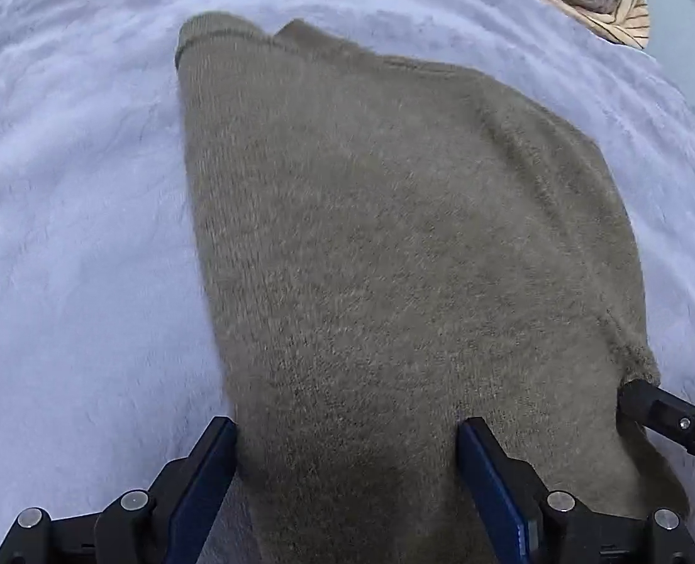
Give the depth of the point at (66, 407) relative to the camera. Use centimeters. 11.7 centimeters
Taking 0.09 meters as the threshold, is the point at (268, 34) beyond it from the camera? yes
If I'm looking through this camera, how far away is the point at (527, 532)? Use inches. 2.4 inches
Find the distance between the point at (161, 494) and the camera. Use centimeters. 7.0 centimeters
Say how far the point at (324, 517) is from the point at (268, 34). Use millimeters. 229 millimeters
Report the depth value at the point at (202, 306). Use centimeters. 14.6 centimeters
